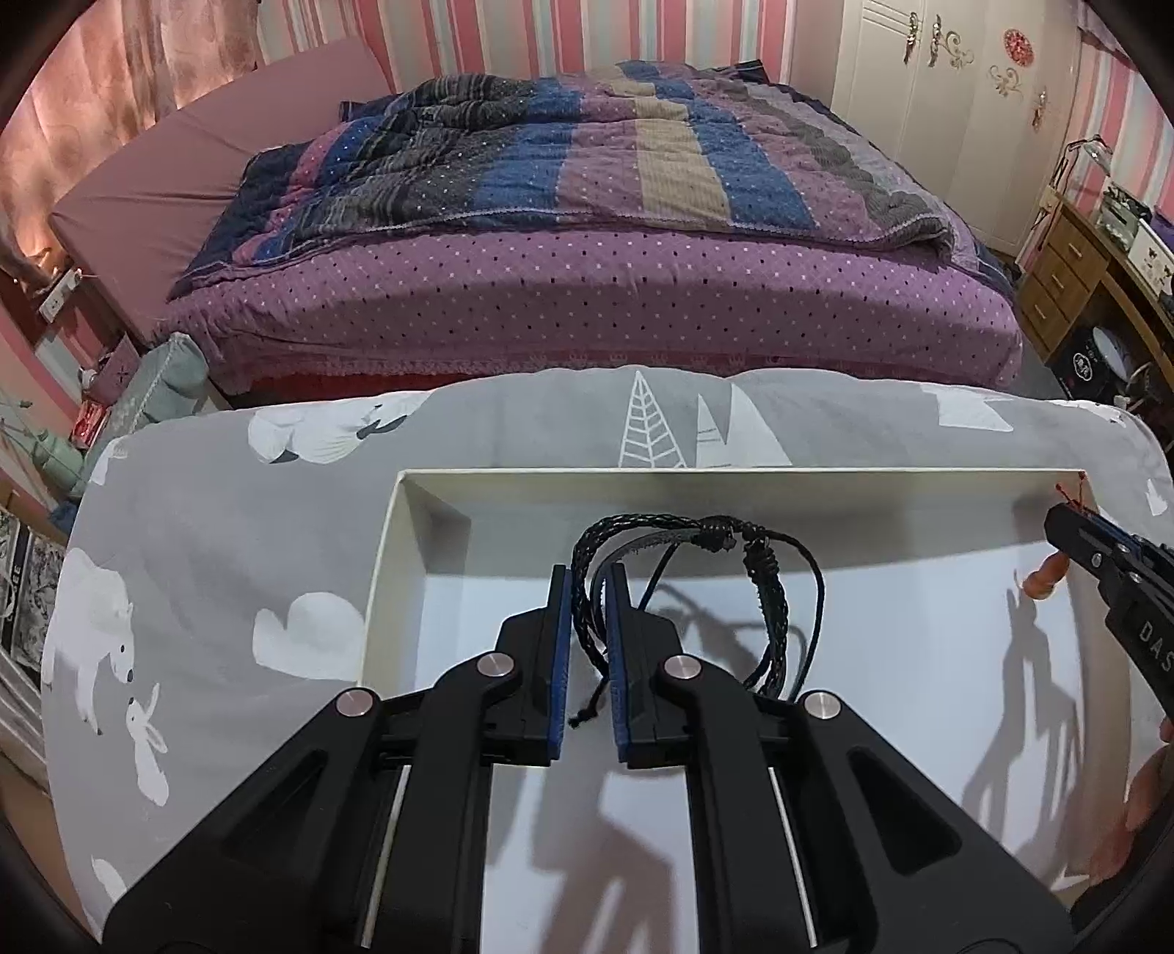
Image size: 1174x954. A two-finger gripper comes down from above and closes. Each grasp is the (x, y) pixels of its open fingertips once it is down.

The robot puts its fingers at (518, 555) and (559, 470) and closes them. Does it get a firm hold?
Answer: Yes

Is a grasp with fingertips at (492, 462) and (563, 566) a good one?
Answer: Yes

